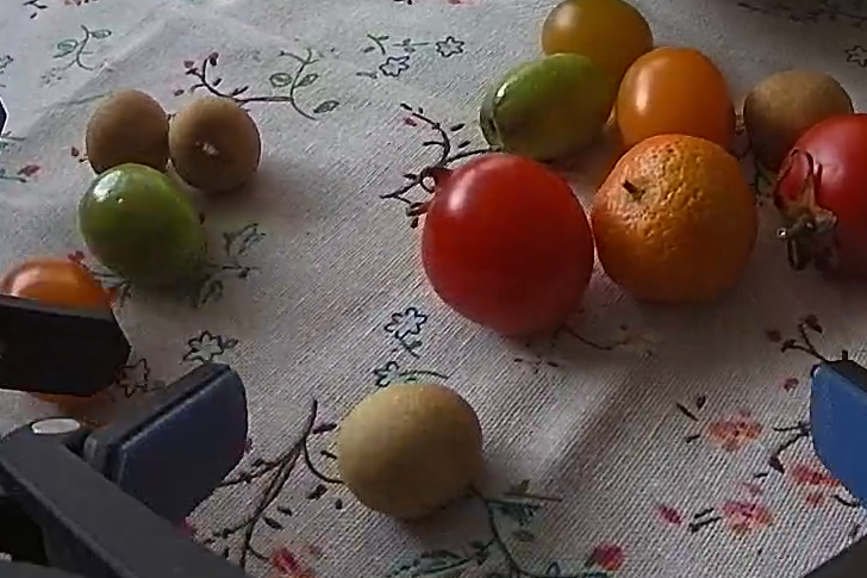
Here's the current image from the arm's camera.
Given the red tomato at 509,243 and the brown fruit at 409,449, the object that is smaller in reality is the brown fruit.
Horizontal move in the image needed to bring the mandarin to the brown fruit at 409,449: left.
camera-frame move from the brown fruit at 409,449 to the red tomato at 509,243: 17 mm right, 34 mm up and 27 mm forward
